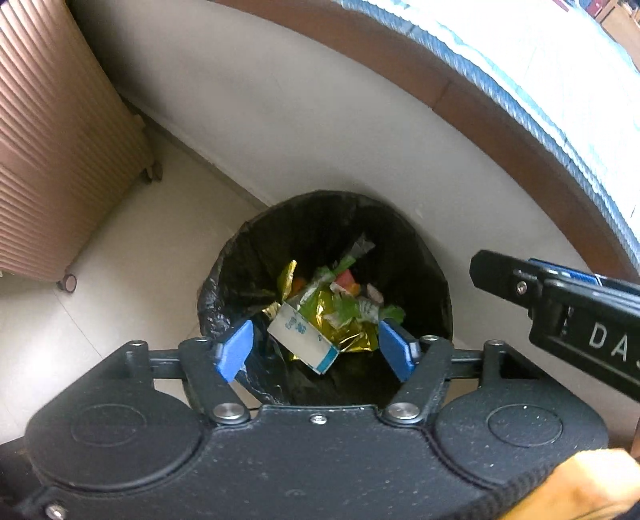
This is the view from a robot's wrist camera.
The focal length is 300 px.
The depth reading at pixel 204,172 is 75.3 cm.
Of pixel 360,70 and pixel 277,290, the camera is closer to pixel 360,70.
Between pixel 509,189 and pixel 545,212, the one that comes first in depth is pixel 545,212.
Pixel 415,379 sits 7.4 cm from the camera.
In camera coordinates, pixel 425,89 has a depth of 15.6 cm.
